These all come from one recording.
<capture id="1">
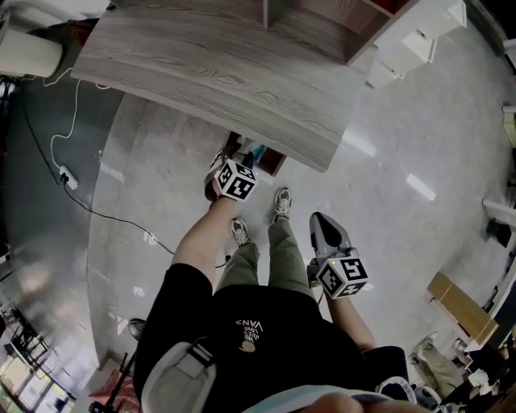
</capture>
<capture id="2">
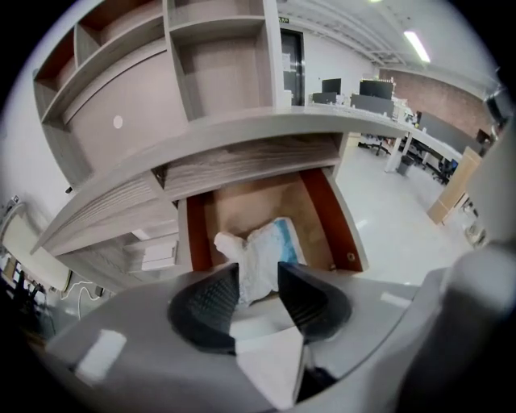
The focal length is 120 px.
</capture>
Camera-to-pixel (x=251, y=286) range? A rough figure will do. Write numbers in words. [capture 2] Five inches.
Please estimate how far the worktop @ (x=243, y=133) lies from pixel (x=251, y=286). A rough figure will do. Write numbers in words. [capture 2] Five inches.
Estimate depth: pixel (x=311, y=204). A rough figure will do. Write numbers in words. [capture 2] Seven inches.
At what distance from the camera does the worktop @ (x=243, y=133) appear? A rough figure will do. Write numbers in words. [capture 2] Two inches.
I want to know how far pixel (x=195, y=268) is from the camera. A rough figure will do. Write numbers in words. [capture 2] Four inches.
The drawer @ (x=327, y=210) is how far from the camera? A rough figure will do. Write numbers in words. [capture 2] Six inches.
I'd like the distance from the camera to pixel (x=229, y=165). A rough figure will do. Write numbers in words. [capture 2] Four inches.
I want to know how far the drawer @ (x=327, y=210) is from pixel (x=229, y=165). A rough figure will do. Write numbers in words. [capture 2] Five inches.
